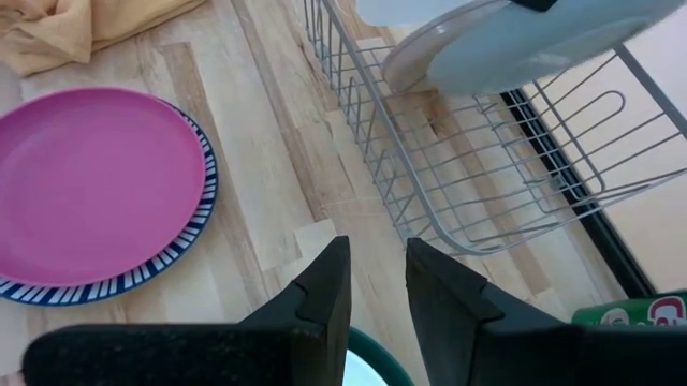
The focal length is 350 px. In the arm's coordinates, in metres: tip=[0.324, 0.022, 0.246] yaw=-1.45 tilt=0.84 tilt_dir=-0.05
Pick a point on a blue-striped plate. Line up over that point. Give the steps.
Blue-striped plate: pixel (37, 295)
Spot straight below the gripper: (312, 330)
Offset right in the picture ≈ -0.221 m
Offset up in the picture ≈ 0.017 m
Picture right, in the arm's axes = (cos(yaw), sin(yaw)) = (cos(-1.45), sin(-1.45)) = (0.121, -0.993)
Picture up, in the arm's axes = (-sin(yaw), cos(yaw)) = (0.993, 0.121)
Move = offset right × picture right + offset up × picture up = -0.221 × (0.121, -0.993) + 0.017 × (0.993, 0.121) = (-0.010, 0.222) m
Target = tip + move = (0.324, 0.022) + (-0.010, 0.222) = (0.314, 0.244) m
Distance to move = √((-0.010)² + 0.222²) = 0.222 m
Lined up before the move (within 0.02 m)? 0.222 ≥ 0.02, so no
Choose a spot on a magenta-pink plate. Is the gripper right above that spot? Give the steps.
Magenta-pink plate: pixel (103, 159)
Spot straight below the gripper: (312, 330)
Offset right in the picture ≈ -0.215 m
Offset up in the picture ≈ 0.150 m
Picture right, in the arm's axes = (cos(yaw), sin(yaw)) = (cos(-1.45), sin(-1.45)) = (0.121, -0.993)
Picture up, in the arm's axes = (-sin(yaw), cos(yaw)) = (0.993, 0.121)
Move = offset right × picture right + offset up × picture up = -0.215 × (0.121, -0.993) + 0.150 × (0.993, 0.121) = (0.123, 0.232) m
Target = tip + move = (0.324, 0.022) + (0.123, 0.232) = (0.447, 0.254) m
Distance to move = √(0.123² + 0.232²) = 0.263 m
Lined up (within 0.02 m)? 0.263 ≥ 0.02, so no
